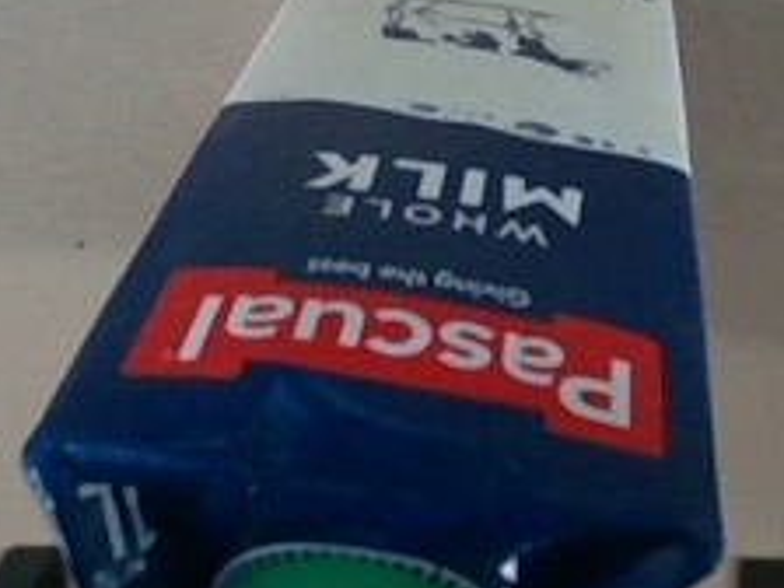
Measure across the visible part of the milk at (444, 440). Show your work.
Physical size ~ 6.7 cm
Endpoints: (33, 435), (712, 444)
Apparent size = sqrt((712 - 33)**2 + (444 - 435)**2) = 679 px
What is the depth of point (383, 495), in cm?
12.7
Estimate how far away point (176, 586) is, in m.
0.131
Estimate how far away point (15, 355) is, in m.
0.354
